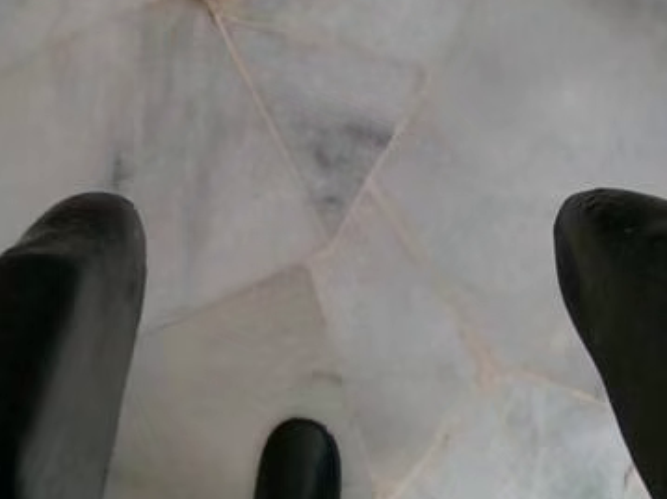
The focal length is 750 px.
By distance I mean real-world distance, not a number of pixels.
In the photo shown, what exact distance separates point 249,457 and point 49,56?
1.486 feet

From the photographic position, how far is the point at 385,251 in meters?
0.699

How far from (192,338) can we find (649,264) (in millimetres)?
638

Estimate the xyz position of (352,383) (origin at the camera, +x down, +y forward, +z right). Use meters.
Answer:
(0.116, 0.679, 0.014)

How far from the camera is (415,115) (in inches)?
28.43

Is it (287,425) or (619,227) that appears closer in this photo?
(619,227)

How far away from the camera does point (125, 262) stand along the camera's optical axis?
0.279ft

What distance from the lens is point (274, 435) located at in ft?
2.196

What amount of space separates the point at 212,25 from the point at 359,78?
16.3cm

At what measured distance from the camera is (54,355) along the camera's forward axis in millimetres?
61

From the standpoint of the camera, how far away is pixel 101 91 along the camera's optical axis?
743 mm

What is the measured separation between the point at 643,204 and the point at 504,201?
2.055ft

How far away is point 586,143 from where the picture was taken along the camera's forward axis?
2.347 feet

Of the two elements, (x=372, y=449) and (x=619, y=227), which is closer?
(x=619, y=227)

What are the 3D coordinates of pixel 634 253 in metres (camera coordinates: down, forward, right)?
(0.000, 0.084, 0.032)

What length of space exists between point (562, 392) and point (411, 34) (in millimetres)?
356

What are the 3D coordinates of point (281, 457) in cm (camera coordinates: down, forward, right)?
(17.2, 64.7, -4.5)

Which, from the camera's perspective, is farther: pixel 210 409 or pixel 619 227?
pixel 210 409

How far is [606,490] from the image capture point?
0.657 metres

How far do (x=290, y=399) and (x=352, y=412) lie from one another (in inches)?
2.14

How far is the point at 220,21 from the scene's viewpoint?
75.0cm
